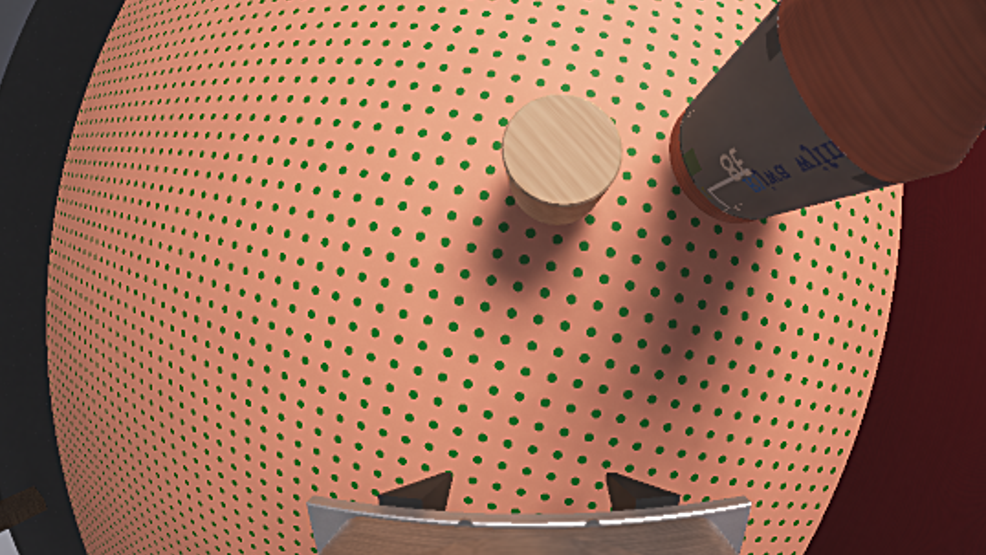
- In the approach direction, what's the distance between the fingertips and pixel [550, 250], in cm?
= 3.2
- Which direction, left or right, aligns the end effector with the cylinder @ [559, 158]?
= right
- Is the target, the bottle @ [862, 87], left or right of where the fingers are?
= right
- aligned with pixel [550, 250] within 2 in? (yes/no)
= No
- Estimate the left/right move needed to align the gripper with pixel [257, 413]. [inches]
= left: 5.9
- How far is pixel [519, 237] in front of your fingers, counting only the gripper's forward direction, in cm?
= 3.2
